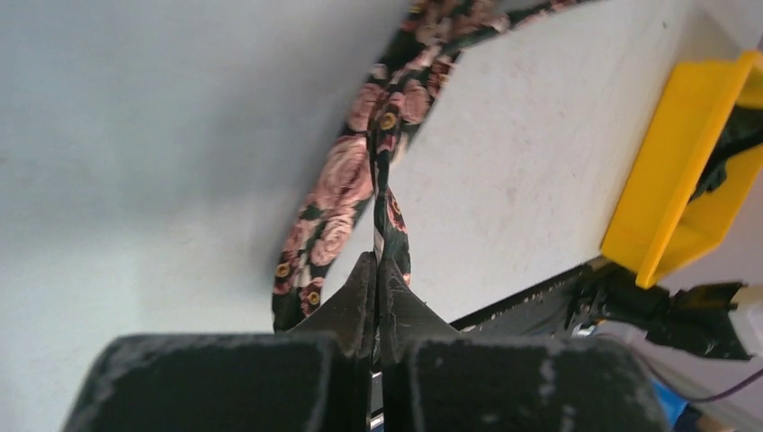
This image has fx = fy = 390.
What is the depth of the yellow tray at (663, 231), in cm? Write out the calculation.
Physical span ≈ 24.3 cm
Edges: (648, 287), (743, 53)
Apparent span = sqrt((743 - 648)^2 + (287 - 53)^2) = 253 px
Distance = focal length * physical span / apparent span = 390 * 24.3 / 253 = 37.5 cm
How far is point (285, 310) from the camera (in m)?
0.18
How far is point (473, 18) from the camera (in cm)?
19.6
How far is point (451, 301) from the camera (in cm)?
29.7
